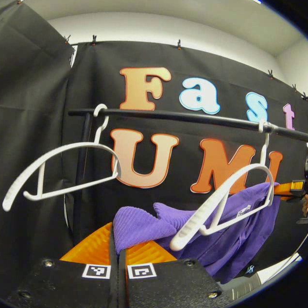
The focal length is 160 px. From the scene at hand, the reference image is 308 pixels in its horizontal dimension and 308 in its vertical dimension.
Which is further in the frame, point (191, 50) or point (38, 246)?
point (191, 50)

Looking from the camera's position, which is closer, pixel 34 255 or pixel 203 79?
pixel 34 255

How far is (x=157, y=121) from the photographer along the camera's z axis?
780 mm

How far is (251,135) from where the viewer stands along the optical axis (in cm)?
76.2

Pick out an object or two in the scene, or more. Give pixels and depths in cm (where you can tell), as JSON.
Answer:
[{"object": "loaded hanger", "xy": [222, 205]}, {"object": "empty hanger", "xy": [61, 173]}, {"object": "black rail", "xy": [178, 117], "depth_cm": 26.9}]

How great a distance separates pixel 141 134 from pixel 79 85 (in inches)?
20.01

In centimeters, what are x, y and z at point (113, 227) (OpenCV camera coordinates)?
(-3.1, 7.1, 11.6)

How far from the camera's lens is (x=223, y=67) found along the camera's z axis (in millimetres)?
788

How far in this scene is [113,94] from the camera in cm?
77.5

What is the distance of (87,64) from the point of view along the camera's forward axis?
0.771m

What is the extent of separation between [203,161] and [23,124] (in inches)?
34.10

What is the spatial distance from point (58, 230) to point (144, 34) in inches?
62.83

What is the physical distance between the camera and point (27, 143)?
491 millimetres

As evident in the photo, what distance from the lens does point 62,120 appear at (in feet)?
2.390

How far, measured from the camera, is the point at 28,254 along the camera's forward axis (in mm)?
417

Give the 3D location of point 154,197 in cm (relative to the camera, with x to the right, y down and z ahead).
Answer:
(1.1, 26.5, 80.9)

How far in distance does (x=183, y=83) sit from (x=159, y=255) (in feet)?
2.897
